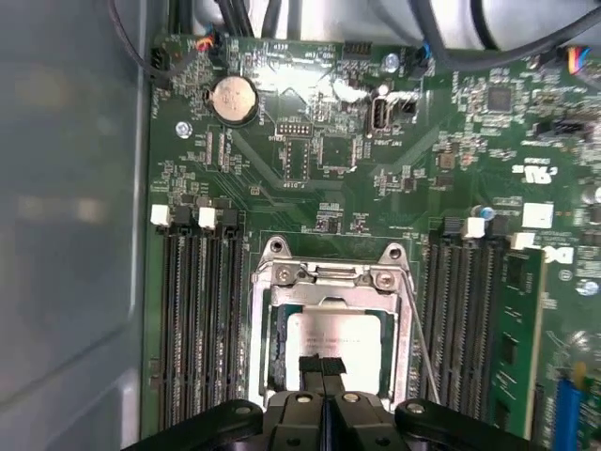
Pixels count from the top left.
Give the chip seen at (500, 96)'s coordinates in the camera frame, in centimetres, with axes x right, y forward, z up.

(9.4, 17.4, 6.3)

